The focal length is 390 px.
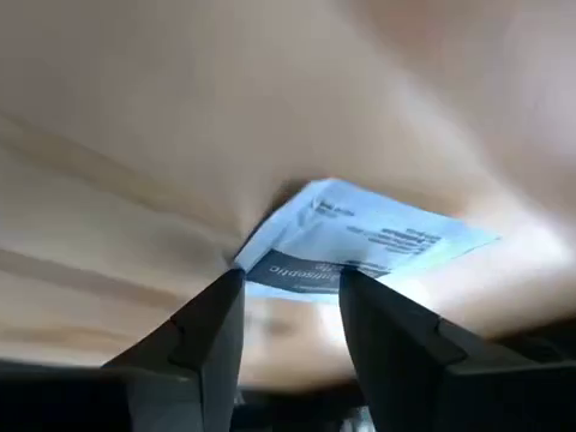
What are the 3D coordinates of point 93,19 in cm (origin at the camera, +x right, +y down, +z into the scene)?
(-3.2, -3.3, 6.2)

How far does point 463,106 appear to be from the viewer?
0.278 feet

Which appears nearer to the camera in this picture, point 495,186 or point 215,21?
point 215,21

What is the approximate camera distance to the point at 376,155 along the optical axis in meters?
0.093

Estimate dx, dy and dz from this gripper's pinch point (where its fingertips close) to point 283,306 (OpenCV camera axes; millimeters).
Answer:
(-5, 15, 37)

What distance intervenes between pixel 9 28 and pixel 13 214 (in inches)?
2.05

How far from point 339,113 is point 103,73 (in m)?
0.047

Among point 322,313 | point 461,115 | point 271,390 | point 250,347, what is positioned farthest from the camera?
point 271,390

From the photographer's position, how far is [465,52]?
0.245ft

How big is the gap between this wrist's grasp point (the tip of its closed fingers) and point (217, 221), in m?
0.028

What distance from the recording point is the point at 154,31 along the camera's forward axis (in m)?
0.065

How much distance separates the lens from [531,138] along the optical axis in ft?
0.308

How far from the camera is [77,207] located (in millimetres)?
96

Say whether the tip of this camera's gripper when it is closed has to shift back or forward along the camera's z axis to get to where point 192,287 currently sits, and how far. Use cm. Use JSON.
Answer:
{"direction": "forward", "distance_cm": 2.5}

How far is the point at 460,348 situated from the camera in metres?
0.065

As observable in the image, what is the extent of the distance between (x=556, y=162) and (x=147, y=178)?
0.331 ft

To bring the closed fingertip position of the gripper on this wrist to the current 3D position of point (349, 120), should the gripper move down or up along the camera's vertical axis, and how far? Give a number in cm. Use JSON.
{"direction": "up", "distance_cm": 3.9}

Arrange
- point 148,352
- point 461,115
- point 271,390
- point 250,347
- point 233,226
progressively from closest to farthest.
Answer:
point 148,352
point 461,115
point 233,226
point 250,347
point 271,390

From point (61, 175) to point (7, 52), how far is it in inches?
1.19

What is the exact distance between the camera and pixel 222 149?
0.286 ft

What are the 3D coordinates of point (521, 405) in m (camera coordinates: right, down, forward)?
(0.026, 0.021, 0.045)

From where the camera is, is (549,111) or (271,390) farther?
(271,390)

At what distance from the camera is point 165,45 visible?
0.220 feet

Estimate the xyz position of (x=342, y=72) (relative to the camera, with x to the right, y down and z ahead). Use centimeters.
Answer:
(1.0, -2.7, 7.5)

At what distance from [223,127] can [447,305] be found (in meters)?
0.124

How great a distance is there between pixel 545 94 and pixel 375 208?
1.74 inches
